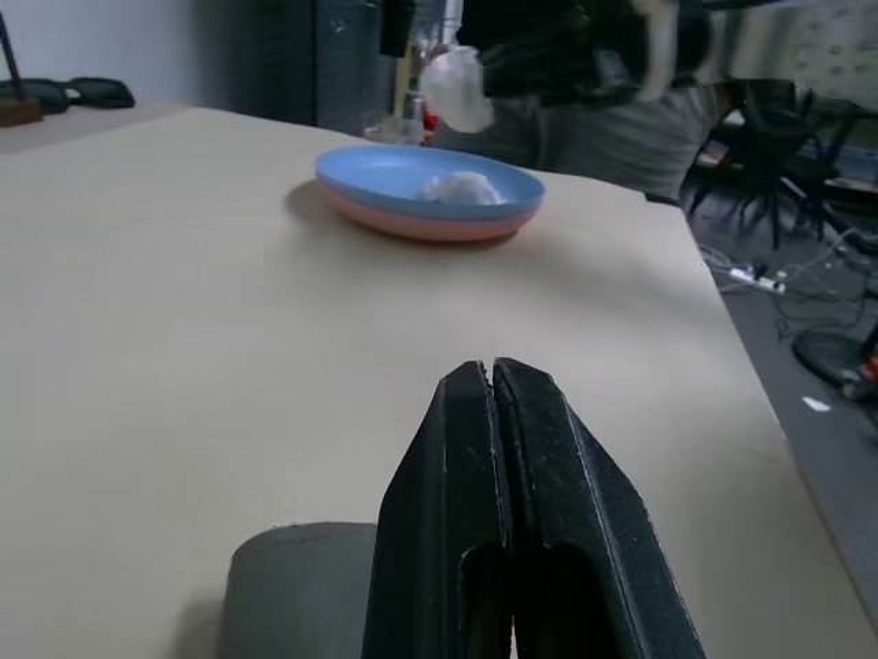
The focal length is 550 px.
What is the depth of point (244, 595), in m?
0.140
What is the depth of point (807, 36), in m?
0.317
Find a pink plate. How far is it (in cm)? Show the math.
Location: (391, 223)
Edge pixels: (334, 207), (519, 228)
Size in pixels = √((519 - 334)² + (228 - 207)²) = 186 px
Actual size ≈ 14.3 cm
Depth = focal length · actual size / size in pixels = 550 · 14.3 / 186 = 42.3 cm
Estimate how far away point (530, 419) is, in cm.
7.4
